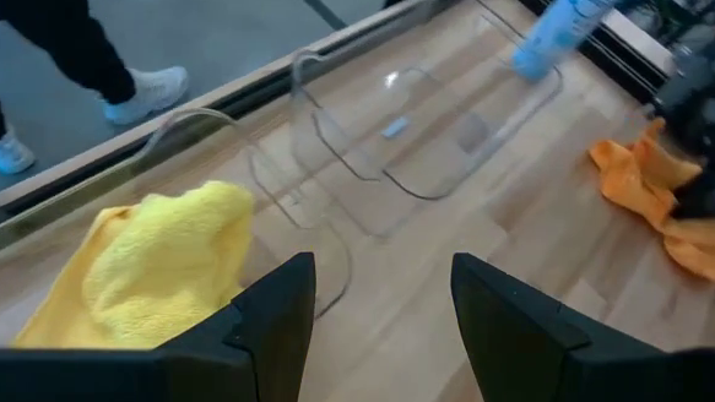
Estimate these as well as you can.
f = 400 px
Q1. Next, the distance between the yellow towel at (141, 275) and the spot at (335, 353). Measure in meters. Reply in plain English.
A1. The real-world distance between the yellow towel at (141, 275) and the spot at (335, 353) is approximately 0.165 m.

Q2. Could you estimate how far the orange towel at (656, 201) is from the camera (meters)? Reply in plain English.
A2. The range from the camera to the orange towel at (656, 201) is 0.480 m.

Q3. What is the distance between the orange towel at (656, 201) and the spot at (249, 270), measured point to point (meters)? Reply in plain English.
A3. In the real scene, the orange towel at (656, 201) and the spot at (249, 270) are separated by 0.480 m, point to point.

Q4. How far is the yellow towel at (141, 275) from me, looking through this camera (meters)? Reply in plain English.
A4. The z-distance from the camera to the yellow towel at (141, 275) is 0.256 m.

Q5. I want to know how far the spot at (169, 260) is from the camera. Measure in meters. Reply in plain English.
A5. From the look of it, the spot at (169, 260) is 0.262 m from the camera.

